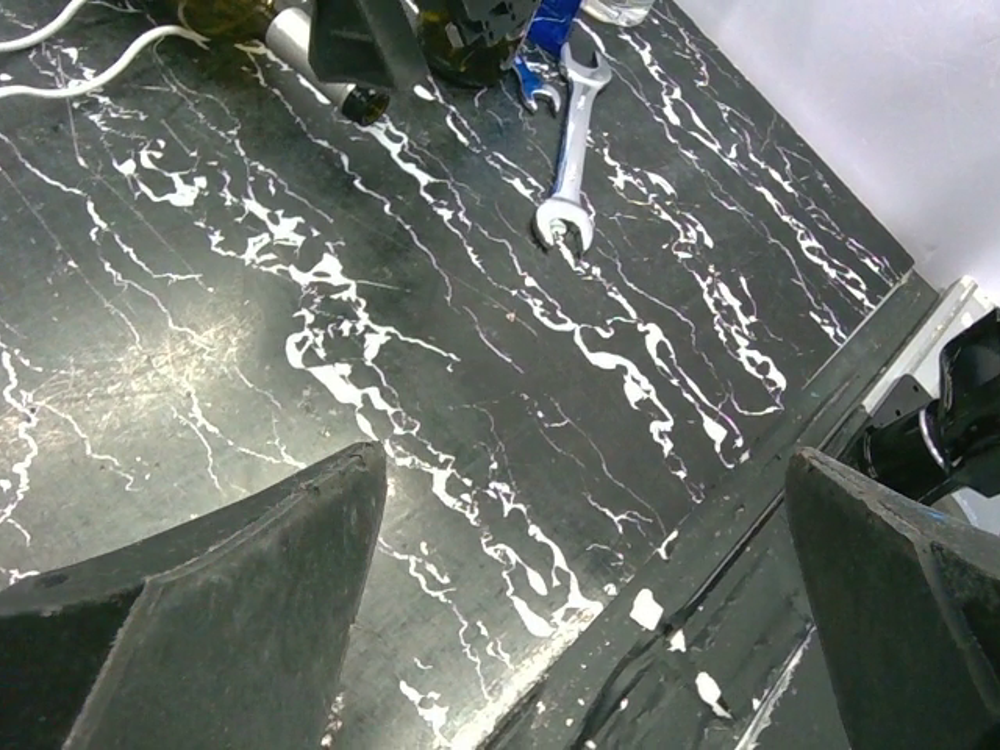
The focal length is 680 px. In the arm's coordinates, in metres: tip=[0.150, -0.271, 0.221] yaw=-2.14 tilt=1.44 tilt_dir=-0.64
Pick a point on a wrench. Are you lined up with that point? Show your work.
Wrench: at (563, 211)
Going straight down, the gripper lands at: (391, 631)
Error right in the picture ≈ 0.072 m
Error up in the picture ≈ 0.282 m
Picture right, in the arm's axes = (cos(yaw), sin(yaw)) = (cos(-2.14), sin(-2.14)) = (-0.539, -0.842)
Picture up, in the arm's axes = (-sin(yaw), cos(yaw)) = (0.842, -0.539)
Move = error right × picture right + error up × picture up = 0.072 × (-0.539, -0.842) + 0.282 × (0.842, -0.539) = (0.199, -0.213) m
Goal = tip + move = (0.150, -0.271) + (0.199, -0.213) = (0.349, -0.484) m
Length of the move = √(0.199² + (-0.213)²) = 0.291 m
Lined up (within 0.02 m)? 0.291 ≥ 0.02, so no
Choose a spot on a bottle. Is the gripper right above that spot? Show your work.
Bottle: at (471, 30)
Going straight down, the gripper lands at: (391, 631)
Error right in the picture ≈ -0.016 m (measured parallel to the ground, though from here the point appears right of the landing spot)
Error up in the picture ≈ 0.377 m
Picture right, in the arm's axes = (cos(yaw), sin(yaw)) = (cos(-2.14), sin(-2.14)) = (-0.539, -0.842)
Picture up, in the arm's axes = (-sin(yaw), cos(yaw)) = (0.842, -0.539)
Move = error right × picture right + error up × picture up = -0.016 × (-0.539, -0.842) + 0.377 × (0.842, -0.539) = (0.326, -0.190) m
Goal = tip + move = (0.150, -0.271) + (0.326, -0.190) = (0.476, -0.461) m
Length of the move = √(0.326² + (-0.190)²) = 0.377 m
Lined up (within 0.02 m)? 0.377 ≥ 0.02, so no
